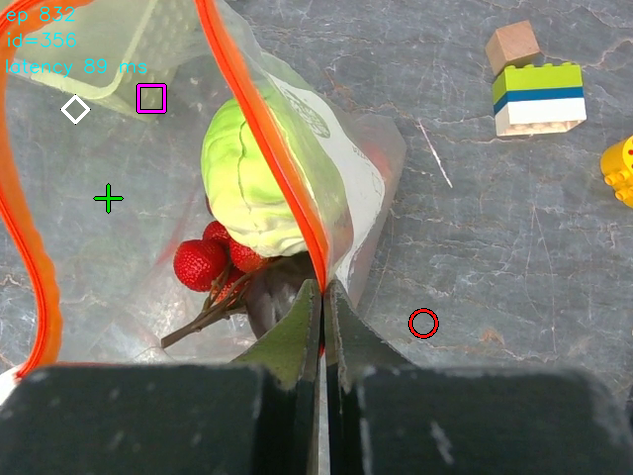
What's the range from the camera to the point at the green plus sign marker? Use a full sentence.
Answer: Looking through the camera, the point at the green plus sign marker is about 39.4 cm away.
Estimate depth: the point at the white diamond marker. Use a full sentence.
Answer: The distance from the camera to the point at the white diamond marker is 40.4 cm.
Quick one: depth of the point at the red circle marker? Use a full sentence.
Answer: Looking through the camera, the point at the red circle marker is about 36.7 cm away.
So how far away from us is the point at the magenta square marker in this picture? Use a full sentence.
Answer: The photo places the point at the magenta square marker at a depth of 37.4 cm.
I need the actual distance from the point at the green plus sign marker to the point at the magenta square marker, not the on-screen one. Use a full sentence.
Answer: The vector from the point at the green plus sign marker to the point at the magenta square marker has a length of 9.9 cm.
